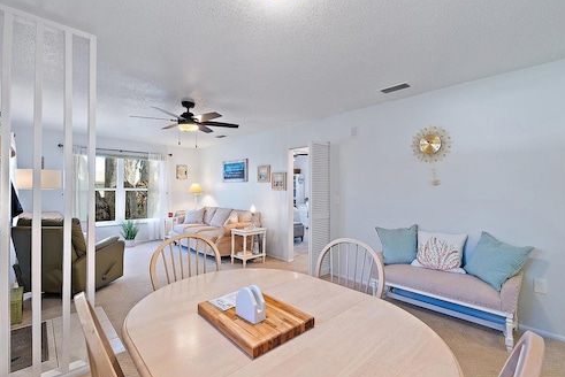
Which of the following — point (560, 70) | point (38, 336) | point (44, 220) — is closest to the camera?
point (38, 336)

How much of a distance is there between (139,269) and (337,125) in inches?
155

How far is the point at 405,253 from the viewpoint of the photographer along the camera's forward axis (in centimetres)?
292

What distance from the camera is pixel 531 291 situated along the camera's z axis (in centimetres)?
237

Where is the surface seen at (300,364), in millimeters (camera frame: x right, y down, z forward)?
(65, 597, 885)

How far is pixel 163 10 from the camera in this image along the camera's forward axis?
1825 mm

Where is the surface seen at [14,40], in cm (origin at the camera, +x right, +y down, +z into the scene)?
(-212, -117, 228)

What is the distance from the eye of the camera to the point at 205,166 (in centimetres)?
728

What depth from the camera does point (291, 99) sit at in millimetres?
3463

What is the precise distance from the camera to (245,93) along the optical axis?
3292 millimetres

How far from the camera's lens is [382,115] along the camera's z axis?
3.53m

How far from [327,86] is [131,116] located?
311cm

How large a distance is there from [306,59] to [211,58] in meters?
0.84

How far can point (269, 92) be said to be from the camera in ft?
10.6

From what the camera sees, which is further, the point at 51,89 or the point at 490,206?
the point at 51,89

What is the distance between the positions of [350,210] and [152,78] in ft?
9.64

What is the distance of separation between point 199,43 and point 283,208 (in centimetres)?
332

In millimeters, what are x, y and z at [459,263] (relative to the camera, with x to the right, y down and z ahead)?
(1809, 772, 2636)

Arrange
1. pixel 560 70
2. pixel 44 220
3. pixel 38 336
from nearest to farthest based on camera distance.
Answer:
1. pixel 38 336
2. pixel 560 70
3. pixel 44 220

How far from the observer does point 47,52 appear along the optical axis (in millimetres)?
2441

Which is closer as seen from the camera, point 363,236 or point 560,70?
point 560,70

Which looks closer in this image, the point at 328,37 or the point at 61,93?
the point at 328,37

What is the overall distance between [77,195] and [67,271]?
15.5ft
